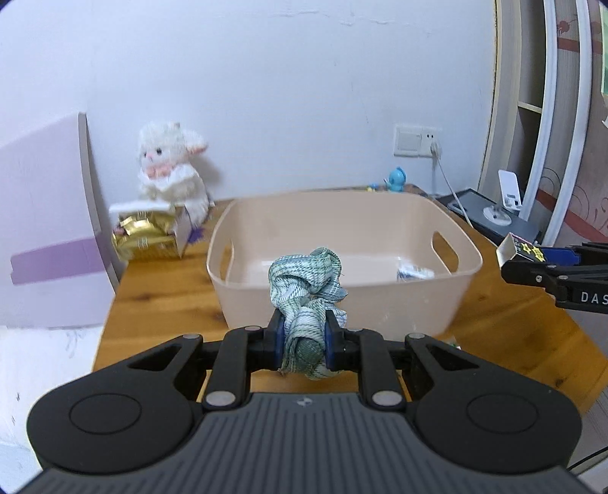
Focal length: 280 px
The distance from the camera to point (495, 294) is 15.4in.
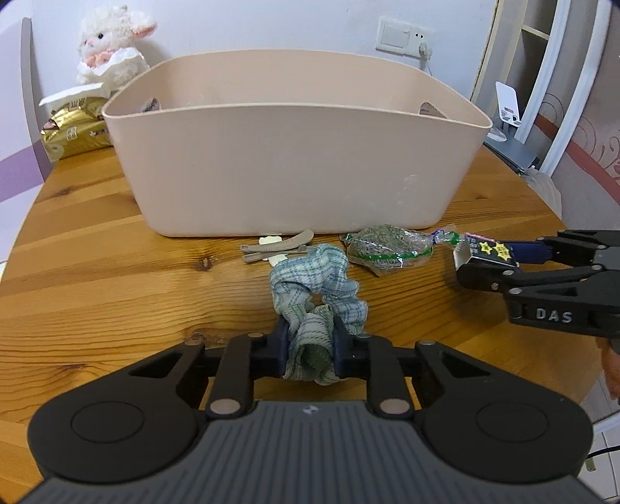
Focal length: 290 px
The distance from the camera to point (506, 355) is 7.1in.
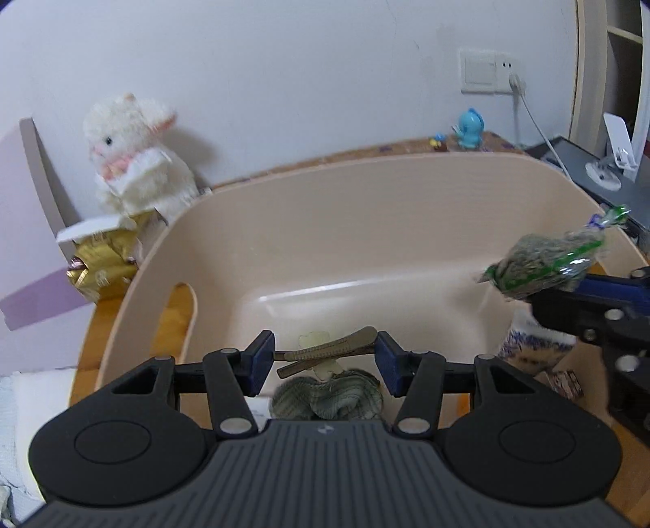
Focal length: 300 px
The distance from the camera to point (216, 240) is 9.3in.
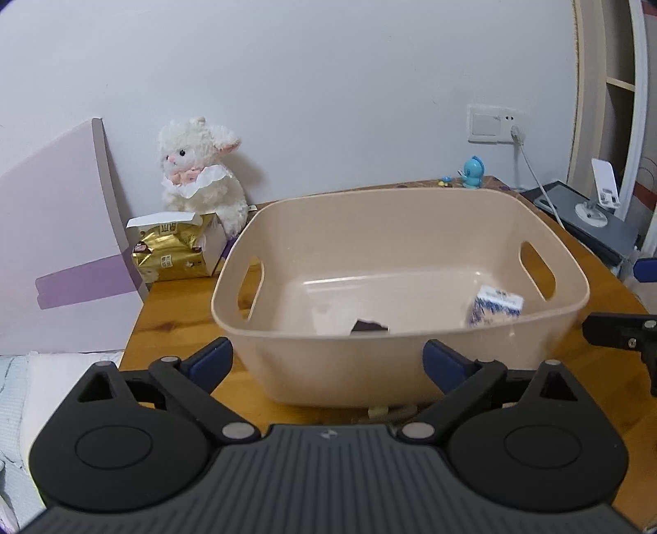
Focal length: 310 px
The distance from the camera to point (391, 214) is 13.8in.
